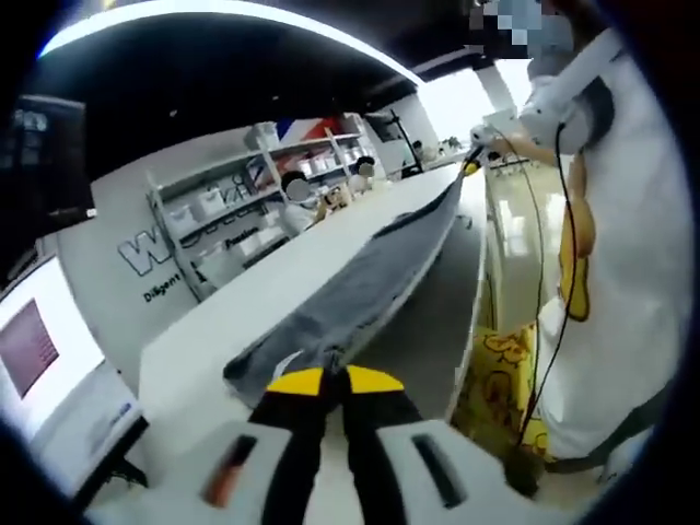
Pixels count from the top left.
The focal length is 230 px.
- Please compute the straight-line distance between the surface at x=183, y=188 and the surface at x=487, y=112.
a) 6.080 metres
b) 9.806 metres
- a
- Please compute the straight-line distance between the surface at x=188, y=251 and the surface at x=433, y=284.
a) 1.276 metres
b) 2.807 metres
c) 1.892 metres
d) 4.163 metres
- b
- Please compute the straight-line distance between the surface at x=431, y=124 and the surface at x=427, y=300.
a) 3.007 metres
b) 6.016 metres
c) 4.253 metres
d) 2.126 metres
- b
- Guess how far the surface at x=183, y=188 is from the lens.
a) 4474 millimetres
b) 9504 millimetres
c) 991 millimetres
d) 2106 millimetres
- d
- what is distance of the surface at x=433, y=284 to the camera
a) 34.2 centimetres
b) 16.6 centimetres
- a
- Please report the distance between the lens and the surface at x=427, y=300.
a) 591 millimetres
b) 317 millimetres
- b
